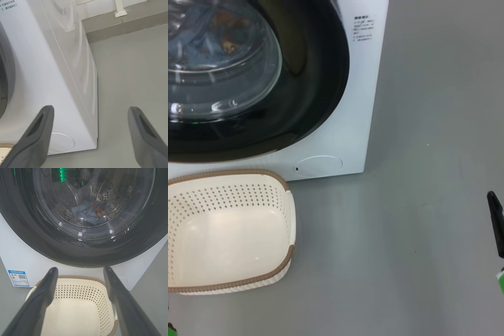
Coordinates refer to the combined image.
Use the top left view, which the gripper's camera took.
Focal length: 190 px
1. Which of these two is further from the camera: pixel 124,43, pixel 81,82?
pixel 124,43
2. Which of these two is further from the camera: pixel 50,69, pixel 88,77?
pixel 88,77
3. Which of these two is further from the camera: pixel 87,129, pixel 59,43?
pixel 87,129
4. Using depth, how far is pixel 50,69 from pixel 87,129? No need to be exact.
8 inches
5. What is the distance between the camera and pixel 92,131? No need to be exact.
21 inches
